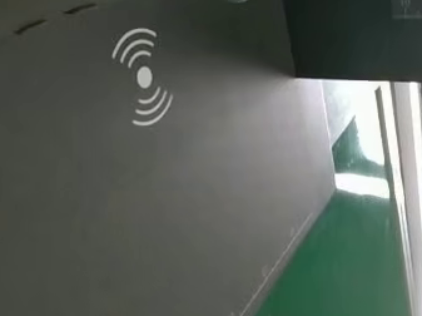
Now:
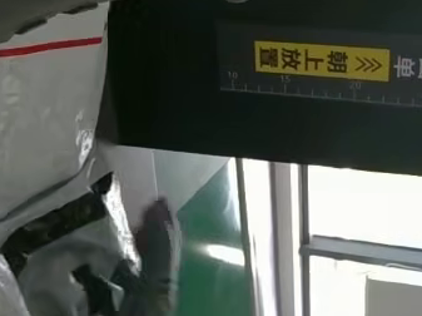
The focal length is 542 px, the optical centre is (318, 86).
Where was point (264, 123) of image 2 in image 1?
out of view
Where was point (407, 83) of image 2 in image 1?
out of view
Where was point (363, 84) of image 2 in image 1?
out of view
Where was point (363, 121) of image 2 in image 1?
out of view
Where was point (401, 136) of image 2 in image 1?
out of view
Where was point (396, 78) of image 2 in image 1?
out of view
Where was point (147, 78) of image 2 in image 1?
[320, 13]
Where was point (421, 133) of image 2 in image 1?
out of view
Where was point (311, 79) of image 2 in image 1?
out of view
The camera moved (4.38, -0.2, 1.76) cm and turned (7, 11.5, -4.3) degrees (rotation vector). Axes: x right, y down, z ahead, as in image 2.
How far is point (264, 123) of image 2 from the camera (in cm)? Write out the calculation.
Same point in image 1: out of view, so can't triangulate
Depth by eye ≈ 36.7 cm
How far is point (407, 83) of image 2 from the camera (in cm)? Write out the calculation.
Same point in image 1: out of view, so can't triangulate
Depth by eye ≈ 34.0 cm
